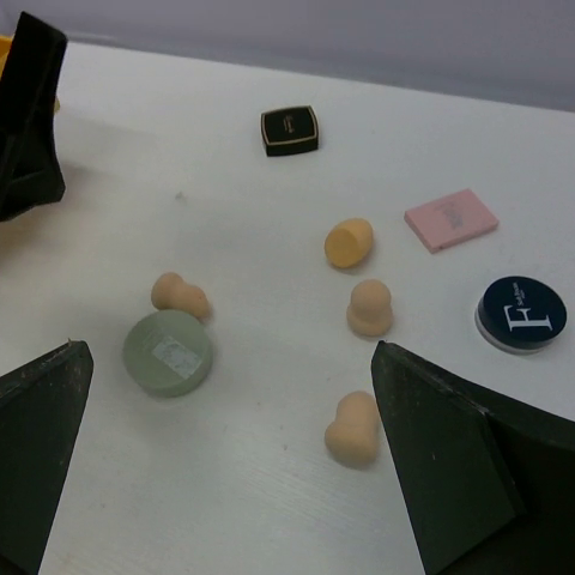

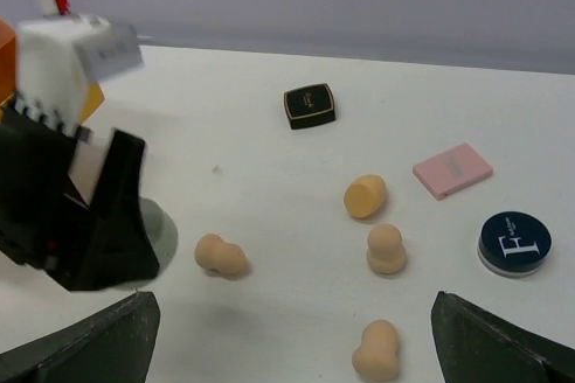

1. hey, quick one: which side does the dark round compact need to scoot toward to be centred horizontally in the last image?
Left.
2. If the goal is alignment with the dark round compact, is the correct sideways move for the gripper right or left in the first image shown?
Right.
